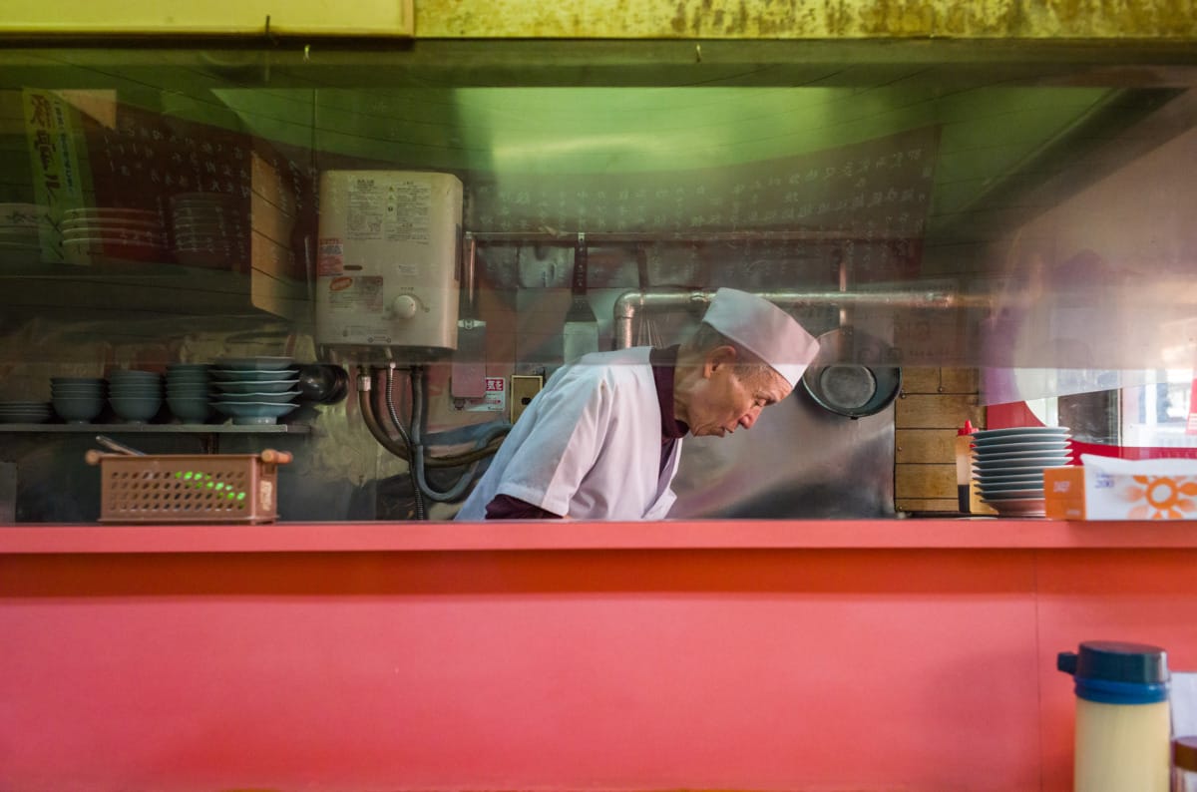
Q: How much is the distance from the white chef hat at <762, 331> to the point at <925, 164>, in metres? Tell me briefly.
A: Roughly 0.50m.
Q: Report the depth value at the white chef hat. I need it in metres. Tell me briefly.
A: The camera is 2.49m from the white chef hat.
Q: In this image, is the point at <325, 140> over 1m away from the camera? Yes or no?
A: yes
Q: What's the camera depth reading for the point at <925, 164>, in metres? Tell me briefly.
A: Its depth is about 2.38m.
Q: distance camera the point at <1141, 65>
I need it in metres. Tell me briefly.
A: Looks like 2.26m.
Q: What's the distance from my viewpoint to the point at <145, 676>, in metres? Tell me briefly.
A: 2.09m or so.
